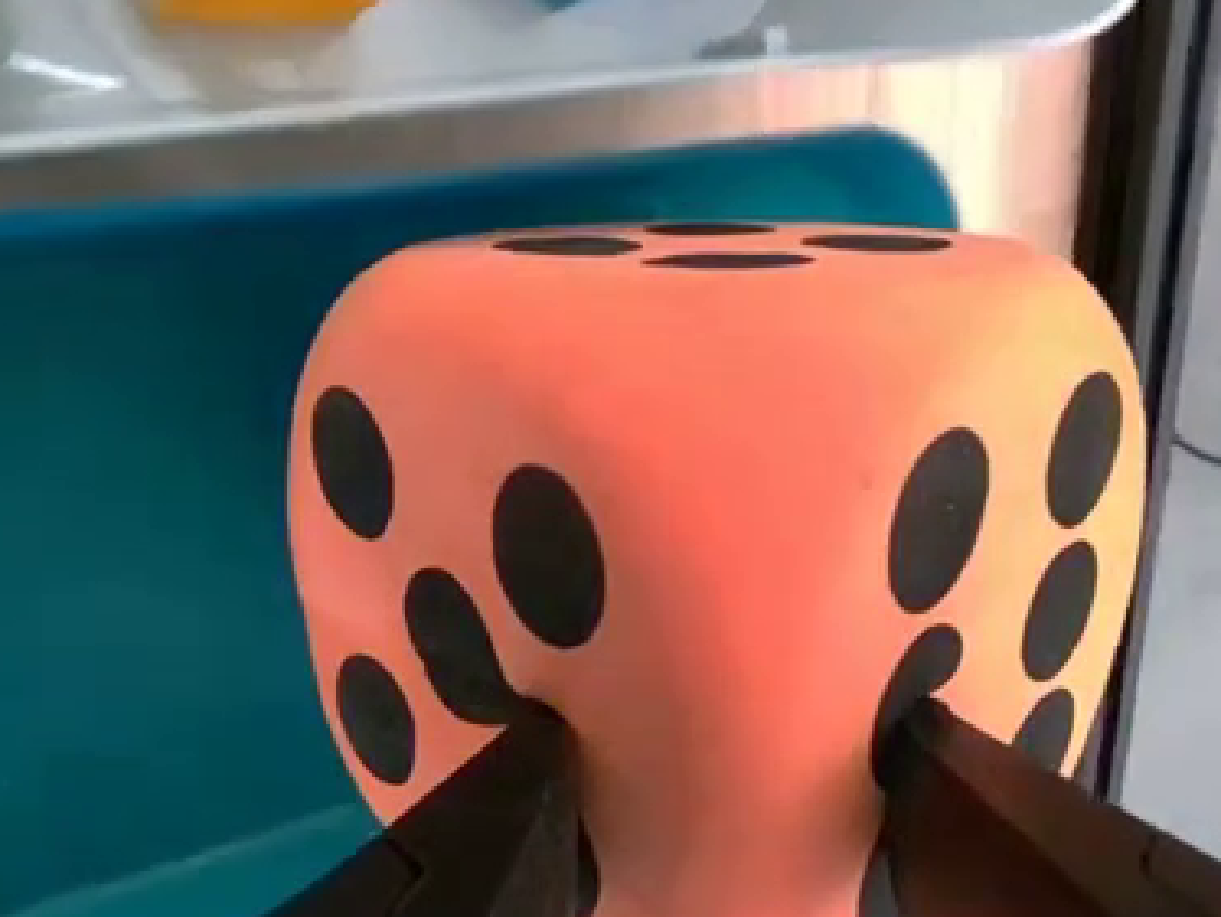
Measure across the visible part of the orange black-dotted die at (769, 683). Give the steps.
Real span ~ 9.5 cm
Opposite edges: (318, 683), (1105, 683)
Apparent span = 1105 - 318 = 787 px
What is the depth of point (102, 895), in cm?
18.9
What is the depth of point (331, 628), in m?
0.126
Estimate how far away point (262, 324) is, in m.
0.173
